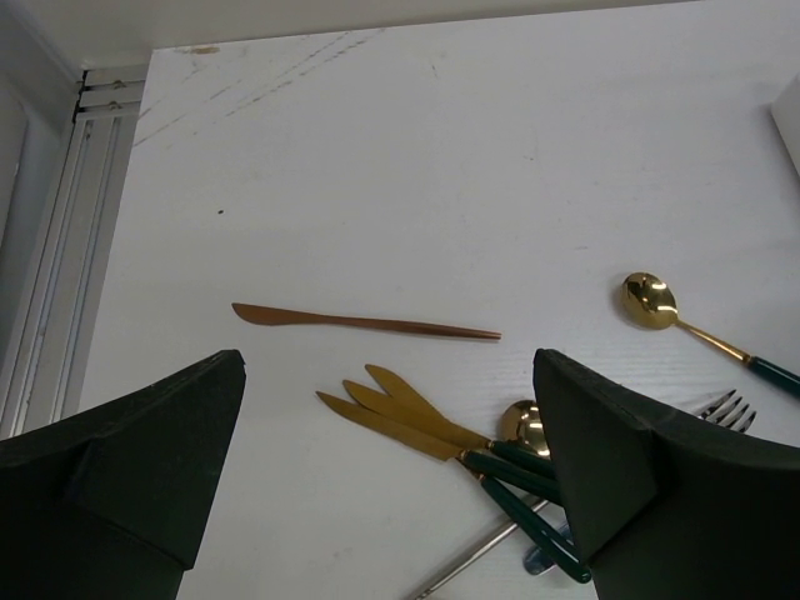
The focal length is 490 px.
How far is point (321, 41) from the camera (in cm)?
49.9
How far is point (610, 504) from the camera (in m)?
0.095
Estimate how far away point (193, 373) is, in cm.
12.1
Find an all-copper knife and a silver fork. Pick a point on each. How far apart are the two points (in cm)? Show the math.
All-copper knife: at (364, 323), depth ≈ 37.6 cm
Silver fork: at (725, 405), depth ≈ 33.5 cm
Gap across the image ≈ 25.9 cm
Depth gap = 37.6 - 33.5 = 4.1 cm
Straight-line distance = √(gap across the image² + depth gap²) = √(25.9² + 4.1²) = 26.2 cm
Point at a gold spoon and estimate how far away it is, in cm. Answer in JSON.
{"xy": [650, 301], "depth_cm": 35.2}
